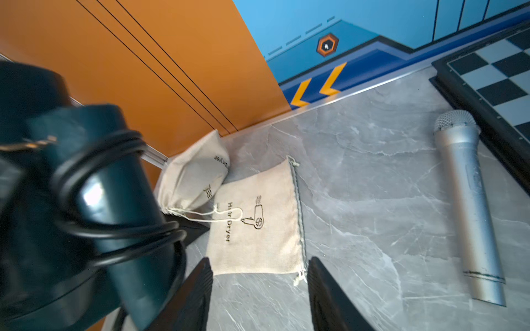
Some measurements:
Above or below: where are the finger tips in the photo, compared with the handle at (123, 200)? below
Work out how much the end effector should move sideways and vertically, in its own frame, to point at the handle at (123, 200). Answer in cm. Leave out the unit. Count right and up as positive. [-7.0, 2.9]
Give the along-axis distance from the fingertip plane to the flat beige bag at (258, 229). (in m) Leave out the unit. 0.239
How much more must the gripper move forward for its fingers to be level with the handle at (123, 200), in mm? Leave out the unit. 13
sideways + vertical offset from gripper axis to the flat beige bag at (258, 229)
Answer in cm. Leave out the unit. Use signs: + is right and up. [-0.5, -21.7]
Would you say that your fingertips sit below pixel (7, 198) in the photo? yes
